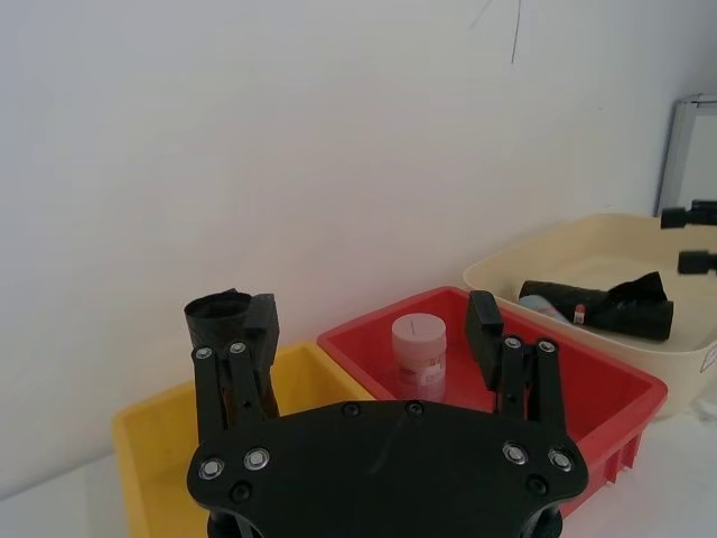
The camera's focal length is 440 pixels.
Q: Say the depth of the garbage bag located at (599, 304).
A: 20.8 inches
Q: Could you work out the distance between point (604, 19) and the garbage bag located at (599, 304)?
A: 16.0 inches
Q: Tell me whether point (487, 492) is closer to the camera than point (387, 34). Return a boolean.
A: True
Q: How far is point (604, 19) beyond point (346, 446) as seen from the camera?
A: 19.8 inches
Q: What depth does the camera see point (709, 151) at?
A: 31.1 inches
